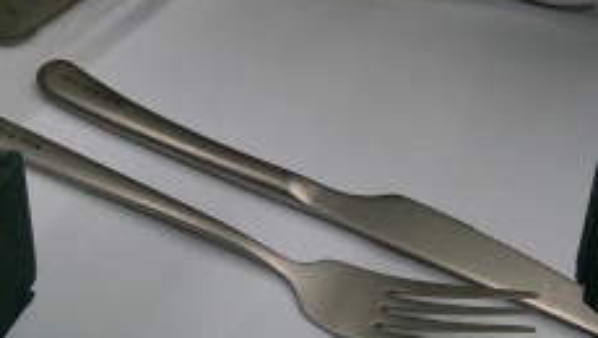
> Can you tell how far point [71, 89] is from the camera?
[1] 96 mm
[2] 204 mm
2
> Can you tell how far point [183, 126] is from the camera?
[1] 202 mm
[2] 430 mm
1
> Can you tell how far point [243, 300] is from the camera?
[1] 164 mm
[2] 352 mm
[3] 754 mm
1
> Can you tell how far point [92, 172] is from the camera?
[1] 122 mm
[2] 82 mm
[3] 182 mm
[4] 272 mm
3
